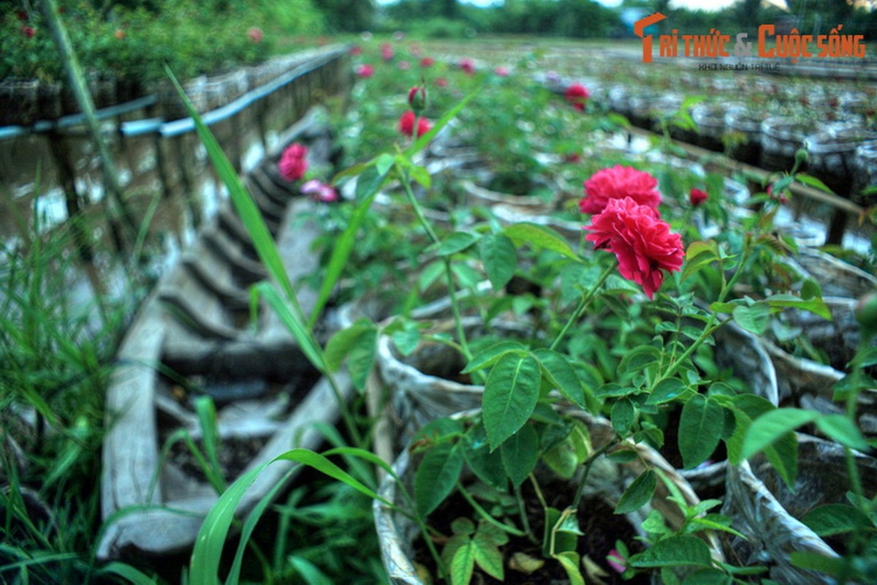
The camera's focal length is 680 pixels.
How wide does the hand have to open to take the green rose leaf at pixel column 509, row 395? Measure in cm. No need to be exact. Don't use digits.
four centimetres
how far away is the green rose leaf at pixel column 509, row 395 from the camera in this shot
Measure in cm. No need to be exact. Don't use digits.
forty-nine centimetres
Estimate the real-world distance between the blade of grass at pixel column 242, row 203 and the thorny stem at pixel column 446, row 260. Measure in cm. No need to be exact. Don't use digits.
twenty-three centimetres
